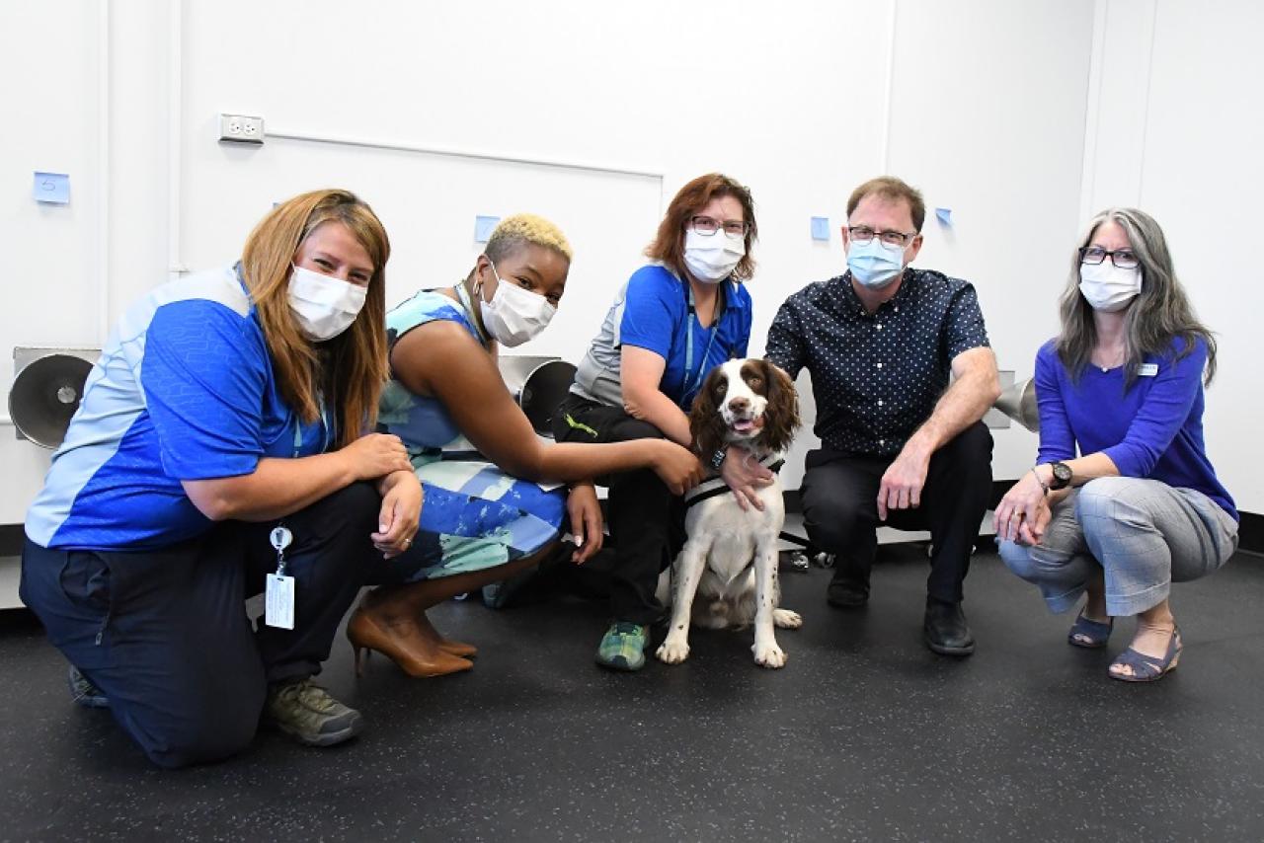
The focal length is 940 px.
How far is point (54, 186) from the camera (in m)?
2.699
